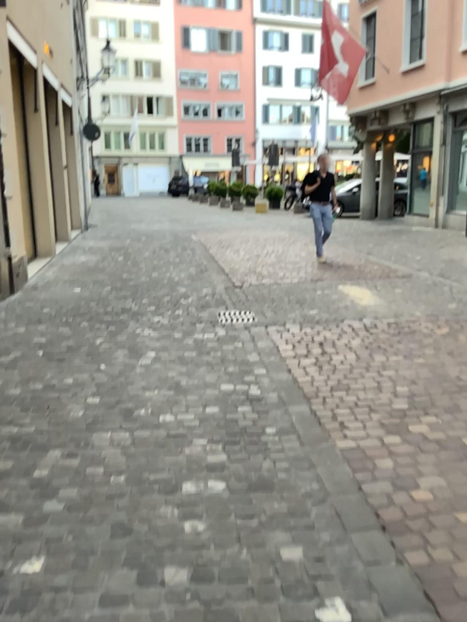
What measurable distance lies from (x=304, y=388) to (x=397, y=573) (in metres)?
1.87

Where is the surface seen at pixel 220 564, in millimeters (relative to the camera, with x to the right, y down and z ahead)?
(-44, 881, 2157)

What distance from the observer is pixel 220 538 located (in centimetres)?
233

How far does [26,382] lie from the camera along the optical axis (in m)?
3.93

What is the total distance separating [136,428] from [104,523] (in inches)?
38.5

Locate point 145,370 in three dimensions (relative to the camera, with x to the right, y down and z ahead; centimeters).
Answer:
(-60, 41, 417)

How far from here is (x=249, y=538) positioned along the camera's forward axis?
233 cm

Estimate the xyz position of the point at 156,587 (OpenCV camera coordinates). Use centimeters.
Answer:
(-25, 90, 203)

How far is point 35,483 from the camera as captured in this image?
2.74 meters

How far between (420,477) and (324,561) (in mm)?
772

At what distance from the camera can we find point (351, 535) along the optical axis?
7.71 ft

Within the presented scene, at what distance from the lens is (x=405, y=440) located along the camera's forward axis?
3.13 meters

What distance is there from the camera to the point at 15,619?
189 cm

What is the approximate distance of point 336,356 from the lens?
14.5 ft

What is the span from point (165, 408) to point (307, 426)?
33.3 inches

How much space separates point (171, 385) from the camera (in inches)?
156
